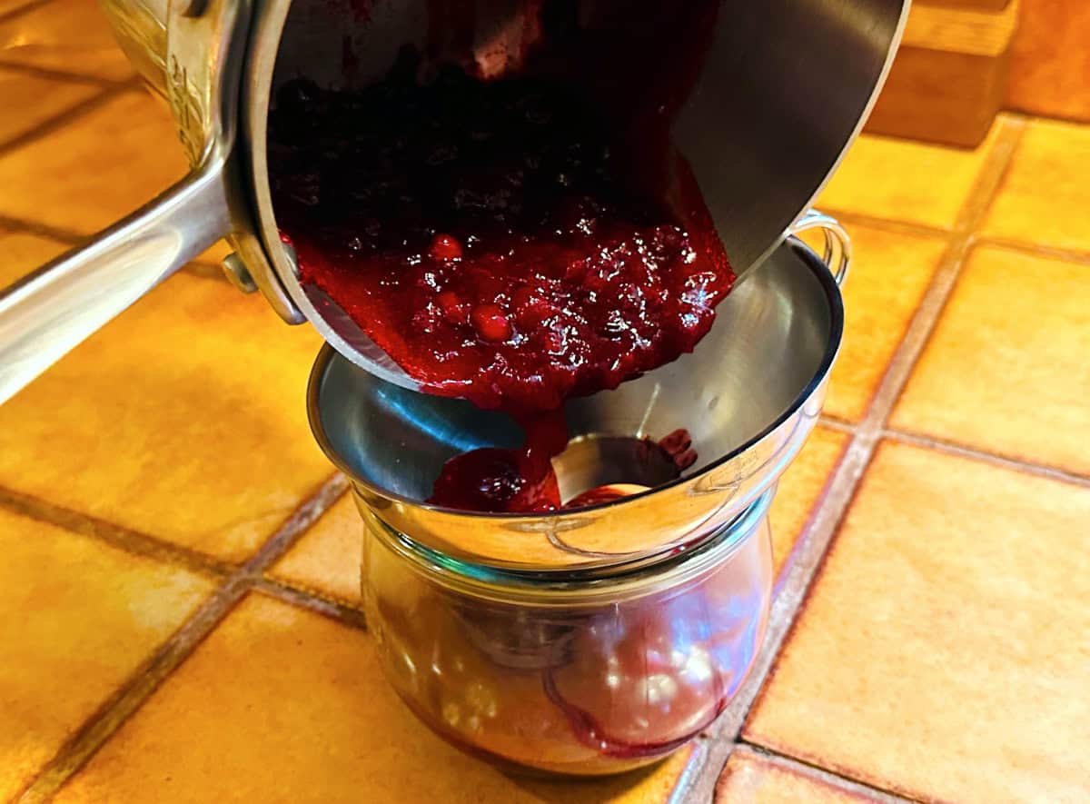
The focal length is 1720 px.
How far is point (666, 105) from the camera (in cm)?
48.0
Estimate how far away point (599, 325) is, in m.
0.454
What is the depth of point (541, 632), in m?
0.424
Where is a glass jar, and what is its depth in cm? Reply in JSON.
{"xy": [569, 644], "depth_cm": 42.5}
